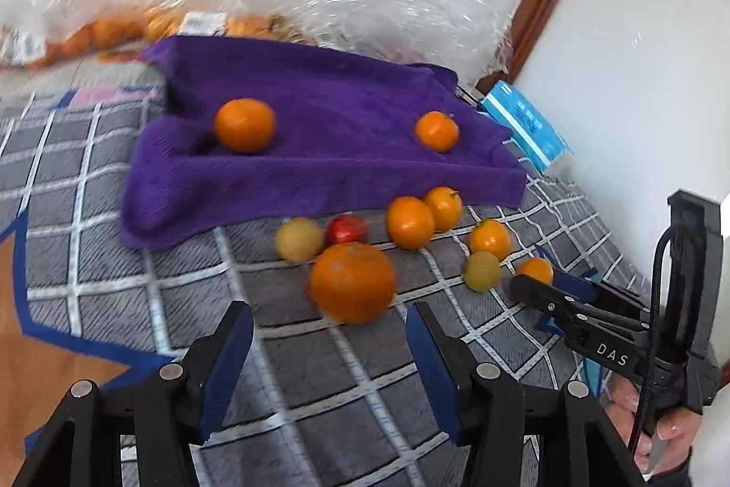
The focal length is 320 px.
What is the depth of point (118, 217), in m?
0.136
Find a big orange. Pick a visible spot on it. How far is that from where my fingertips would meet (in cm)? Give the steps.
Where the fingertips would meet: pixel (330, 309), depth ≈ 13.1 cm
Big orange: pixel (352, 276), depth ≈ 14.3 cm
Forward = object depth - fingertip depth = 14.3 - 13.1 = 1.2 cm
Right of the fingertips ≈ 1.0 cm
Down from the fingertips ≈ -1.2 cm
Straight-line distance = √(forward² + right² + down²) = √(1.2² + 1.0² + (-1.2)²) = 2.0 cm
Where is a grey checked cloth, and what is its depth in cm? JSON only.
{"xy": [331, 448], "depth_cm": 10.8}
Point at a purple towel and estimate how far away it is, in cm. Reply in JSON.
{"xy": [352, 114], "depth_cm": 29.7}
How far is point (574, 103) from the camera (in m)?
0.505
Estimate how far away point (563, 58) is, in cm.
49.9
